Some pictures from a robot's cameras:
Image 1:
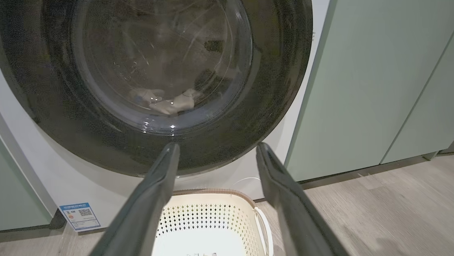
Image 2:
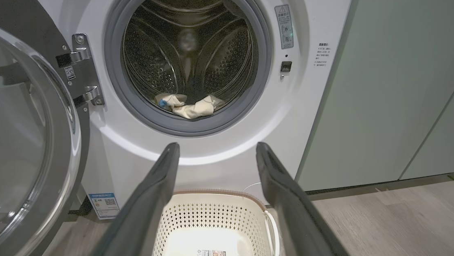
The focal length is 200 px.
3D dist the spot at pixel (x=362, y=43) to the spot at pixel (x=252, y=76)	236 mm
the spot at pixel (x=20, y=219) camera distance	251 mm
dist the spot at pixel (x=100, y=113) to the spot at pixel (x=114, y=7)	219 mm
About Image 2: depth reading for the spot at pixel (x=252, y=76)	461 mm
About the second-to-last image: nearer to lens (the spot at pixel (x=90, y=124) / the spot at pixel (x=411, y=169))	the spot at pixel (x=90, y=124)
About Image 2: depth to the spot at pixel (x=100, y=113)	418 mm
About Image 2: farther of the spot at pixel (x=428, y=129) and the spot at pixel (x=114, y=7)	the spot at pixel (x=428, y=129)
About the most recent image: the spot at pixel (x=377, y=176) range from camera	700 mm
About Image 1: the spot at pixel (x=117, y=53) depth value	344 mm
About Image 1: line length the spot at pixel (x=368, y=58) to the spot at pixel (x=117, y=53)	539 mm
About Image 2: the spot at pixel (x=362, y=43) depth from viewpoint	411 mm
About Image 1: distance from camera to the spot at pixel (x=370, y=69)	476 mm
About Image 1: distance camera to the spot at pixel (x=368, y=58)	455 mm
